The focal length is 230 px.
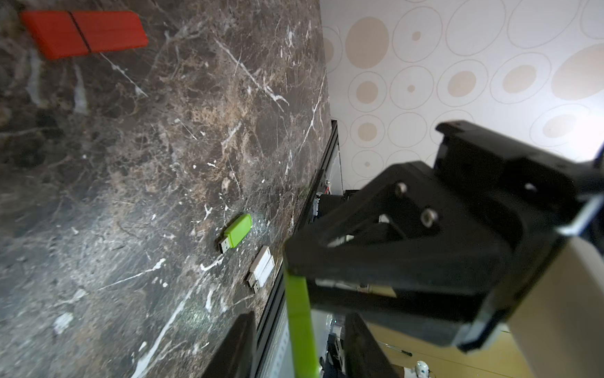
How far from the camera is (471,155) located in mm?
98

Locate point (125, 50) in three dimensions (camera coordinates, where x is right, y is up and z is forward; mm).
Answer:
(-109, 80, 143)

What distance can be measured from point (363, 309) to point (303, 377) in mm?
42

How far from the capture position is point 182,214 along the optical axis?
0.186 m

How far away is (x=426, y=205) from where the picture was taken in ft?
0.336

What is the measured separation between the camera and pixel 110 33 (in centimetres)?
12.8

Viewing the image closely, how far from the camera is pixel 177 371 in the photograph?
0.187 m

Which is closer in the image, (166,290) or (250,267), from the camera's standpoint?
(166,290)

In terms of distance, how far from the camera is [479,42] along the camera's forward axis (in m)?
0.523

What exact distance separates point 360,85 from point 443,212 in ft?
2.035

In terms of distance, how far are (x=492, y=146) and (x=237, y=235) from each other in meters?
0.218

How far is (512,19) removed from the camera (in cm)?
48.8

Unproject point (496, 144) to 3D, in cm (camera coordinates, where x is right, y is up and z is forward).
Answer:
(7.8, 1.7, 9.5)

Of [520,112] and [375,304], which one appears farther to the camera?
[520,112]

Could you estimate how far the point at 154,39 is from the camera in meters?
0.159

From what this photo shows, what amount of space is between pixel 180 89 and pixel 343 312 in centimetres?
18.6

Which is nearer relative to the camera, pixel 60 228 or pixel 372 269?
pixel 372 269

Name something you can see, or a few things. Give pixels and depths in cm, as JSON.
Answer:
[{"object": "green usb drive", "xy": [305, 345], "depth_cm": 7.6}]
